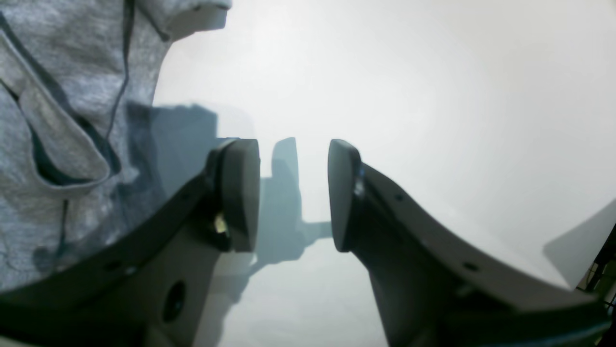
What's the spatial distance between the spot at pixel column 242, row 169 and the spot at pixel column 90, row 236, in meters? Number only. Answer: 0.110
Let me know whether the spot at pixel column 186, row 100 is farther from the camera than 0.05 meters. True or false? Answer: True
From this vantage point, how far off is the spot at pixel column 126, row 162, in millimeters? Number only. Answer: 131
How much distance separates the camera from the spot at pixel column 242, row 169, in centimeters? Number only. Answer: 8.4
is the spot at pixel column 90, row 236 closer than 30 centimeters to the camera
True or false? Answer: True
